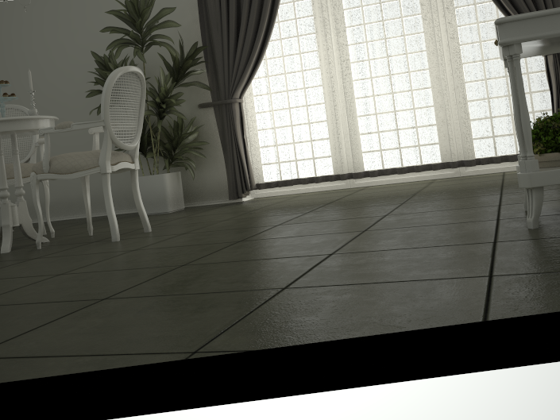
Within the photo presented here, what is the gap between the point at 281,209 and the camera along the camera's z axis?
5.13 metres

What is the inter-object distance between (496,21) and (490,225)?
83 centimetres

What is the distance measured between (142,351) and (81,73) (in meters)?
6.00

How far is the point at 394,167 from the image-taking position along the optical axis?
6.18 metres

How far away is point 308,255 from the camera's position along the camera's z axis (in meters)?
2.71

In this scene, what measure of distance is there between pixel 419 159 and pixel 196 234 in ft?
8.72

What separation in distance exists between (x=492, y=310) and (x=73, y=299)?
1403 millimetres

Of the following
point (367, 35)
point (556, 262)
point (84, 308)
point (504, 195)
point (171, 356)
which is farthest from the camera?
point (367, 35)

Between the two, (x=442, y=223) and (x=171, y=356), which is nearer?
(x=171, y=356)

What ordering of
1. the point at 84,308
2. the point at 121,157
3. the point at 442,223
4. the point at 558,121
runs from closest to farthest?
the point at 84,308, the point at 558,121, the point at 442,223, the point at 121,157

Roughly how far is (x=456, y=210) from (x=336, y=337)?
2254 mm

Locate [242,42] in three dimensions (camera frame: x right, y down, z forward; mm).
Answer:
(-336, -1505, 6194)

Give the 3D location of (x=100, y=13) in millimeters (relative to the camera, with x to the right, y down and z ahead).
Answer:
(-1830, -1996, 6935)

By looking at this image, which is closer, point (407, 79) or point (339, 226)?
point (339, 226)

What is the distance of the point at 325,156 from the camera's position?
6.37 m

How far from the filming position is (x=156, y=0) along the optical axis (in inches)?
265

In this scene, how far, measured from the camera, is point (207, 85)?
21.8 ft

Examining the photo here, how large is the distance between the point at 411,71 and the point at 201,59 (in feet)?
6.57

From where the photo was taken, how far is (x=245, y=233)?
380cm

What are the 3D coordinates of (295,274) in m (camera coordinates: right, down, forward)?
(0.05, 0.21, 2.33)

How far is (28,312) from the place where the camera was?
2241 mm

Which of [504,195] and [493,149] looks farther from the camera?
[493,149]

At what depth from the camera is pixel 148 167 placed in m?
6.96
